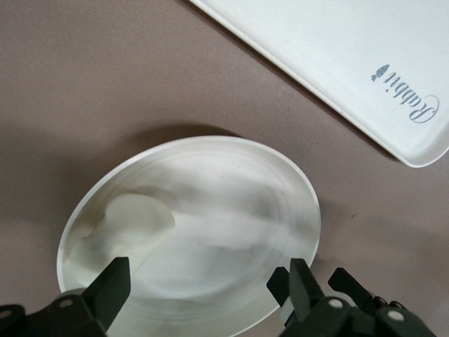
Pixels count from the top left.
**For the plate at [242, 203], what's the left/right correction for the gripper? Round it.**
Right 2 cm

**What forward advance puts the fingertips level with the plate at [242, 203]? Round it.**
About 5 cm

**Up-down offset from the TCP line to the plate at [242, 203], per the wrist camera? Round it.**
Up 3 cm

